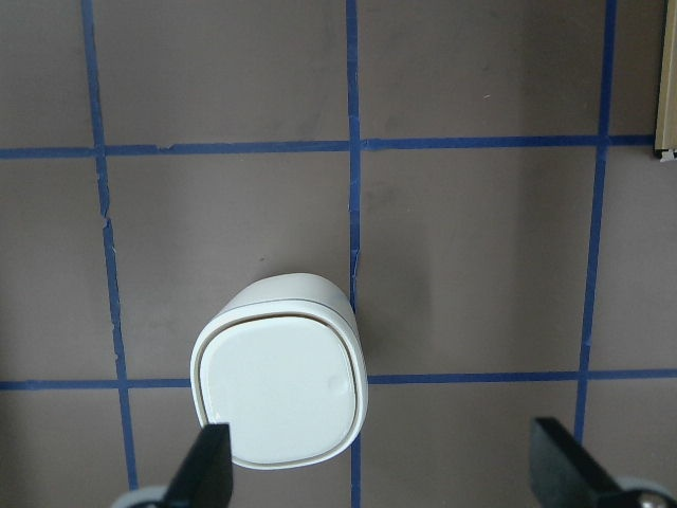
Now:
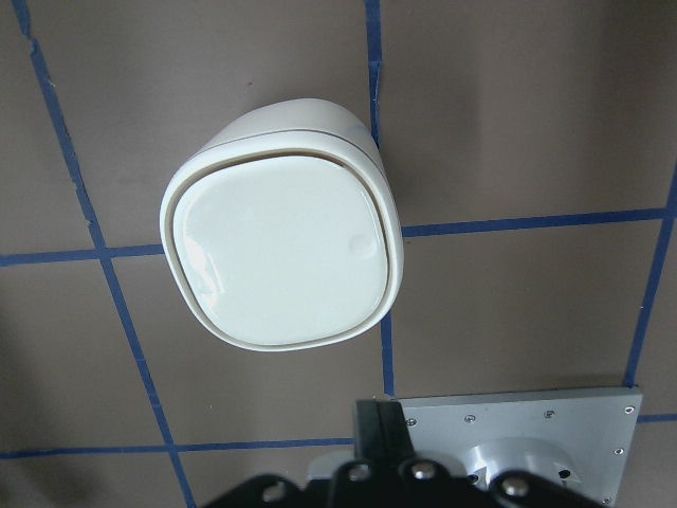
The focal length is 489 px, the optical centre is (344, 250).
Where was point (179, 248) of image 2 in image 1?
[202, 382]
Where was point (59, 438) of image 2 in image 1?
out of view
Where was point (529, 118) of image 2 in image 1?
[467, 296]
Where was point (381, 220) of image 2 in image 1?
[352, 366]
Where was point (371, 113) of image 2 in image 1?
[350, 286]
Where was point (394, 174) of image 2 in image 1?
[366, 332]
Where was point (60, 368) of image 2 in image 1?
[58, 490]
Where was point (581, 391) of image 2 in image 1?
out of view
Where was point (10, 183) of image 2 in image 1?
[60, 321]
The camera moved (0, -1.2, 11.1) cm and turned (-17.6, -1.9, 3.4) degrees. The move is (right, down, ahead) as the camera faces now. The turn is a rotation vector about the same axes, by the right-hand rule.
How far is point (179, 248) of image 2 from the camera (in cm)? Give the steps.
In image 1: (202, 382)
Lens distortion: small
Without the rotation = (202, 382) rotated by (17.6, 1.9, -3.4) degrees = (228, 236)
Parallax in x = 228 − 179 = 49 px
Pixels from centre = 228 − 344 = -116 px
Depth = (focal length × move right − pixels from centre × move ahead) / parallax = (489 × 0 − (-116) × 11.1) / 49 = (0 − (-1287.6)) / 49 = 1287.6 / 49 = 26.3 cm
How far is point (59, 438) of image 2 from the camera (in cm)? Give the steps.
In image 1: out of view, so can't triangulate
Depth ≈ 53.6 cm
